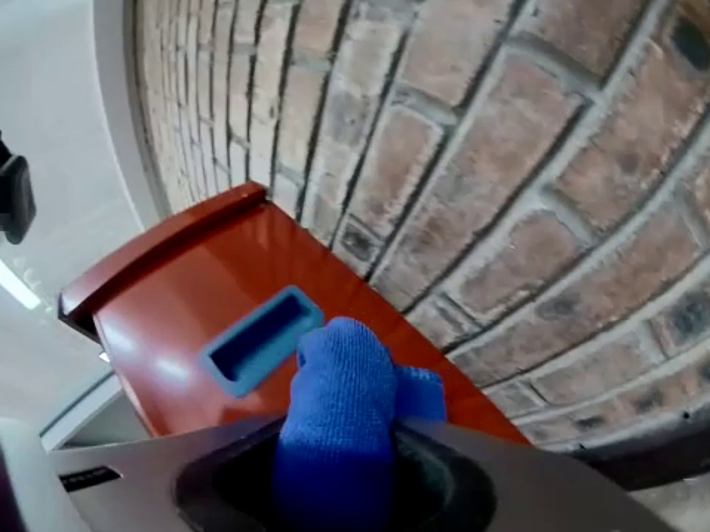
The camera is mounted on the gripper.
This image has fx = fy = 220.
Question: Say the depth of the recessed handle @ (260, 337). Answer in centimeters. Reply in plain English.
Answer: The recessed handle @ (260, 337) sits 13.6 centimeters from the camera.

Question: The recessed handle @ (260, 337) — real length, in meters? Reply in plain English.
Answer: At full length, the recessed handle @ (260, 337) measures close to 0.080 meters.

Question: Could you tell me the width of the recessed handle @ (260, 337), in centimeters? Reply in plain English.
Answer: The estimated width of the recessed handle @ (260, 337) is 3.6 centimeters.

